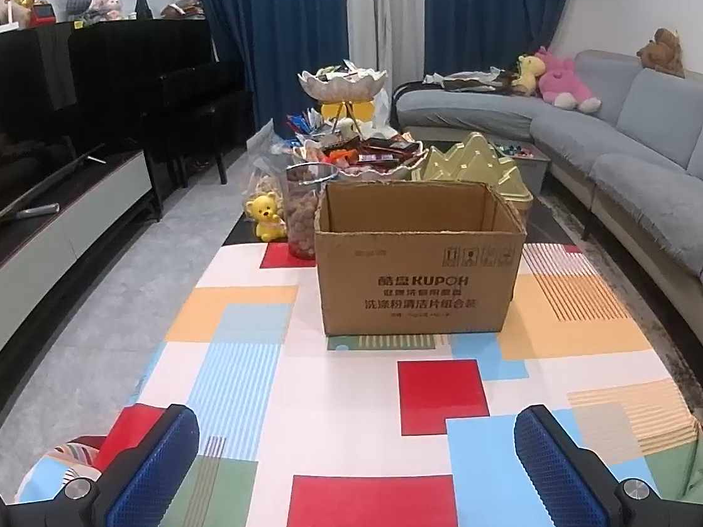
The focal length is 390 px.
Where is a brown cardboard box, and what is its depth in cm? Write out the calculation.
Pixel: (408, 258)
Edges: (316, 258), (519, 258)
Apparent size = 519 - 316 = 203 px
Real size ~ 22.8 cm
Distance from the camera = focal length * real size / apparent size = 390 * 22.8 / 203 = 43.8 cm
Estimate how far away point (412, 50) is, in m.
2.385
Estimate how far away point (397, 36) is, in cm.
231.6
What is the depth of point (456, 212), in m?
0.533
